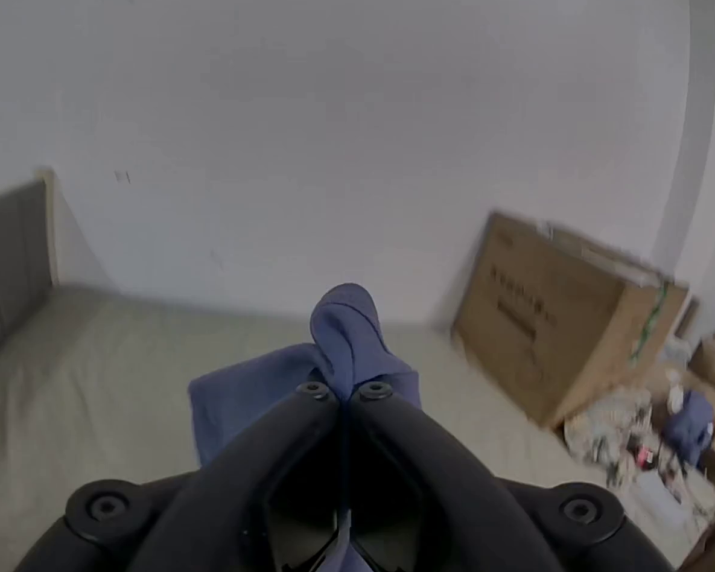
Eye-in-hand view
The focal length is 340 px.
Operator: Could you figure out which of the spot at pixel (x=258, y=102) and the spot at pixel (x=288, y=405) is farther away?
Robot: the spot at pixel (x=258, y=102)
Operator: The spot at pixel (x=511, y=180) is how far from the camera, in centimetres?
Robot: ~113.8 cm
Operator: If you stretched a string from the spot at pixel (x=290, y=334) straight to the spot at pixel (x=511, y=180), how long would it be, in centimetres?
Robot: ~94.3 cm
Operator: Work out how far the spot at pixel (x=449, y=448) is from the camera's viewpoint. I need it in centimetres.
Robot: ~7.2 cm
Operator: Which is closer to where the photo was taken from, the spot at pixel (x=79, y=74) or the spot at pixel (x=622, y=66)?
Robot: the spot at pixel (x=79, y=74)
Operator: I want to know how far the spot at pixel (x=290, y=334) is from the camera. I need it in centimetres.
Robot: ~105.1 cm
